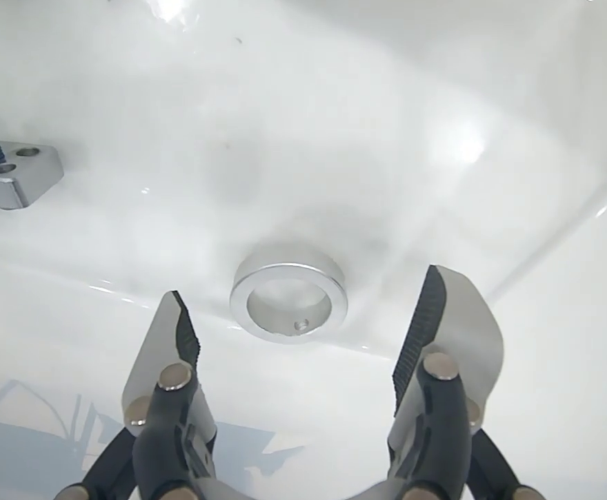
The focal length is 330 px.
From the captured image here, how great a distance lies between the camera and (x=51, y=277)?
0.17 m

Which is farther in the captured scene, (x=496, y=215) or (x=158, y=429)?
(x=496, y=215)

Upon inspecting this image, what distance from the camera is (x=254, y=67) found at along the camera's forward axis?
10.3 cm

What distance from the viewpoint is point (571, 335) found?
0.575 ft

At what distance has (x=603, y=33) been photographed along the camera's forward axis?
0.290 ft

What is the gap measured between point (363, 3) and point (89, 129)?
3.88 inches

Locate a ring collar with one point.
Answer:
(288,297)

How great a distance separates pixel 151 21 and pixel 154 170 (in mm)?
49

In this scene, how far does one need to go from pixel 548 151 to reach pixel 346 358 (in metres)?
0.15

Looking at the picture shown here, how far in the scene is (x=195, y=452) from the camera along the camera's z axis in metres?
0.07

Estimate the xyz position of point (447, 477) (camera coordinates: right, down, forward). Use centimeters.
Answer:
(2.7, 4.4, 5.9)

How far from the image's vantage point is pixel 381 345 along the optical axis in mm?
189

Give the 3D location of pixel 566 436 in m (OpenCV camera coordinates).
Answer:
(0.229, 0.164, 0.259)

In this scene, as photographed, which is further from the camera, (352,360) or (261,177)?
(352,360)

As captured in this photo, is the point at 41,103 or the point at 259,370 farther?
the point at 259,370

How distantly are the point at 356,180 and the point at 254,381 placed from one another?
0.15m

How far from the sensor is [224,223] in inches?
5.57

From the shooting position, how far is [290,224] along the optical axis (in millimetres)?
140
